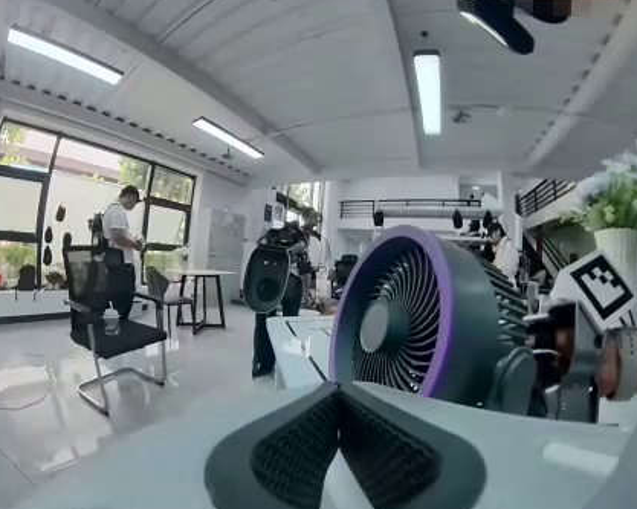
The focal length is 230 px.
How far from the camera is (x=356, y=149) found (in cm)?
353.5

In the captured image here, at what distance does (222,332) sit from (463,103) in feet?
13.010

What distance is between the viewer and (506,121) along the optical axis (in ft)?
6.967

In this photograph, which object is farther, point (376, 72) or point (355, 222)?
point (355, 222)

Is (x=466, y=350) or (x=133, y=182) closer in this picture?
(x=466, y=350)

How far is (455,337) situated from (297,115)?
3290 millimetres

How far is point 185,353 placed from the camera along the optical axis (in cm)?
196.7

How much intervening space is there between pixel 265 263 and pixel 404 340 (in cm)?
143.6

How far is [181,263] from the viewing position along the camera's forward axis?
4138 mm

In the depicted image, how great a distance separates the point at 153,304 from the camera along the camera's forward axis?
3236 mm

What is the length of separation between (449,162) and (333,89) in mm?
2283

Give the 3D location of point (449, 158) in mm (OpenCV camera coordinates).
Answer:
(2132, -1620, 3315)

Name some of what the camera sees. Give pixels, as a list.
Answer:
- fan (437, 329)

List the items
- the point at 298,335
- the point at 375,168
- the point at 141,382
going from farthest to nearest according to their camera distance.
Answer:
1. the point at 375,168
2. the point at 141,382
3. the point at 298,335

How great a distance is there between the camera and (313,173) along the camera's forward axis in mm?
4282

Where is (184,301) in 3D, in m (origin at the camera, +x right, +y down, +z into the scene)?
(-1.548, 0.526, 2.433)

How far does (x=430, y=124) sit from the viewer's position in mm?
2128

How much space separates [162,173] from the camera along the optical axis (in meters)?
3.623
